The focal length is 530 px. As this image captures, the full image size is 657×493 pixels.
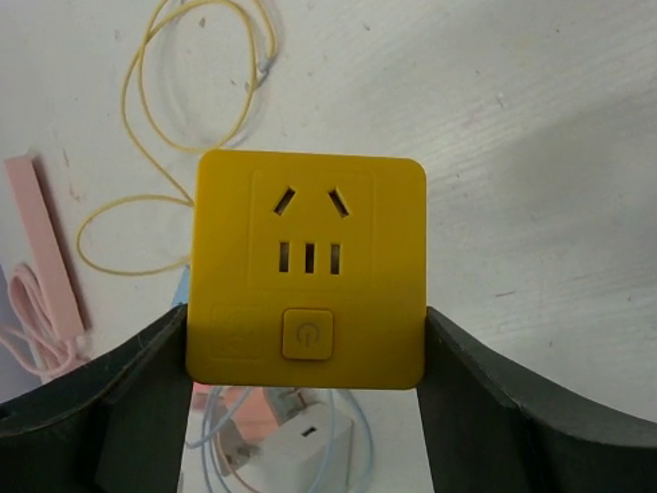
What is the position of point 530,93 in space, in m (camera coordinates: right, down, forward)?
(0.084, -0.064, 0.223)

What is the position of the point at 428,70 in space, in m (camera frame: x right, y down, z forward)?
(0.047, -0.083, 0.250)

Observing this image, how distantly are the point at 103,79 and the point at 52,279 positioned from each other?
22.8 cm

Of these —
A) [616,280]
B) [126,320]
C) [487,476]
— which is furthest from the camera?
[126,320]

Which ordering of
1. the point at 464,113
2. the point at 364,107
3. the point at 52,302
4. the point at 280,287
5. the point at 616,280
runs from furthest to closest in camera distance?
the point at 52,302, the point at 364,107, the point at 464,113, the point at 616,280, the point at 280,287

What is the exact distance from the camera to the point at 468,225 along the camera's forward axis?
25.4cm

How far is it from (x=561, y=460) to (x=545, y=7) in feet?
0.66

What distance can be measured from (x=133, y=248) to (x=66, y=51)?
0.617ft

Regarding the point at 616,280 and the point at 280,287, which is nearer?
the point at 280,287

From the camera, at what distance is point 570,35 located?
20.9 centimetres

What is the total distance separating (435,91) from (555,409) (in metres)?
0.20

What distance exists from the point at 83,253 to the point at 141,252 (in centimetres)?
11.8

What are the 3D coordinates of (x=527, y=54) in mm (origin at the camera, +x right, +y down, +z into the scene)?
(82, -79, 220)

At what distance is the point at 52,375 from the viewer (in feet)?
1.96

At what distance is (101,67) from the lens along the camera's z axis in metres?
0.44

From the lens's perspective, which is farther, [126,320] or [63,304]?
[63,304]

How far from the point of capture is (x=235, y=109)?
1.118 ft

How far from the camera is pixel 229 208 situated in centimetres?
12.4

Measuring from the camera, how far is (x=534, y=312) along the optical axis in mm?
242

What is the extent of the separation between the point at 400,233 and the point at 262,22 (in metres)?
0.23

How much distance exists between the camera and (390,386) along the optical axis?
127mm

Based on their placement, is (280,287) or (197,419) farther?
(197,419)

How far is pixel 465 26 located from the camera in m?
0.23
